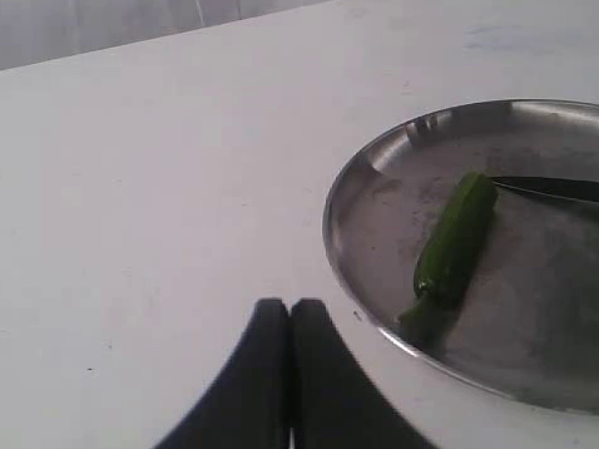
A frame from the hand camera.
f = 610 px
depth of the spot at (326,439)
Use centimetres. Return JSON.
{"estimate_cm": 7.4}
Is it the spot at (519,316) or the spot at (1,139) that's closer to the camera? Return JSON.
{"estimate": "spot at (519,316)"}
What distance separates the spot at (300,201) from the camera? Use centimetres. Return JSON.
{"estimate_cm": 39.8}
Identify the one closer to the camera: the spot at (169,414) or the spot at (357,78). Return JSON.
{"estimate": "spot at (169,414)"}
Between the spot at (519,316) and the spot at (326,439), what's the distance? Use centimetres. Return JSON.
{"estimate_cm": 25.5}
